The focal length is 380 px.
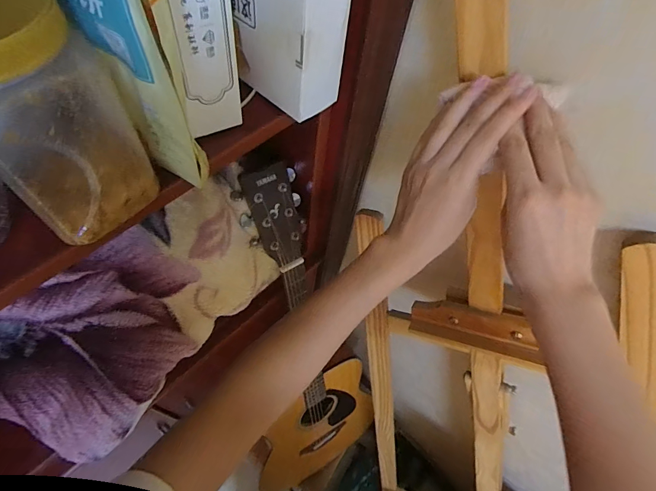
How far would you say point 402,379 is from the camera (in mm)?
1007

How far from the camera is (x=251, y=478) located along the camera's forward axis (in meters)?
1.004

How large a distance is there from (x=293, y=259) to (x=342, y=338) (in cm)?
28.4

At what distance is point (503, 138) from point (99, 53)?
29.6 centimetres

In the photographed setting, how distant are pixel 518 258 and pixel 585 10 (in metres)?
0.189

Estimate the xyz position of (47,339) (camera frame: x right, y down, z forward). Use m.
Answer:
(-0.384, 0.128, 0.477)

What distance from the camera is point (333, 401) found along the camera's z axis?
3.210ft

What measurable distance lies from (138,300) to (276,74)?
356 millimetres

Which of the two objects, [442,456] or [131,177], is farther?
[442,456]

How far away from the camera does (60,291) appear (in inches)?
17.67

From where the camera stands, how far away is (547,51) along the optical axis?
0.327 m

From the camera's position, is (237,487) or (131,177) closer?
(131,177)

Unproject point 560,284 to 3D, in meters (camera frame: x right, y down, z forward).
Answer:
(0.167, 0.029, 0.292)

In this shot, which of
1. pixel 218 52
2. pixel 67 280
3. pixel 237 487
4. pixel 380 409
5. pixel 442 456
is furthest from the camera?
pixel 442 456

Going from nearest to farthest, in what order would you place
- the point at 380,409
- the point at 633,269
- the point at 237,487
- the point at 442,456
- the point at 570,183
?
the point at 570,183, the point at 633,269, the point at 380,409, the point at 237,487, the point at 442,456

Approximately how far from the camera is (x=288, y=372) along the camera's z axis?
32.9 centimetres

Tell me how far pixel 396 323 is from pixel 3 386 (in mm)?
545

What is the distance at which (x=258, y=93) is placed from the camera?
16.29 inches

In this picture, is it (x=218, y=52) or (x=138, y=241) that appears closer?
(x=218, y=52)

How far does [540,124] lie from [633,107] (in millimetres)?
78

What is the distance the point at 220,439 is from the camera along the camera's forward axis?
0.990 ft

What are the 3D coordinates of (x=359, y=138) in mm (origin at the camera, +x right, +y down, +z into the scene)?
(38, -137, 489)

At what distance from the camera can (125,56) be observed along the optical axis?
23.0cm
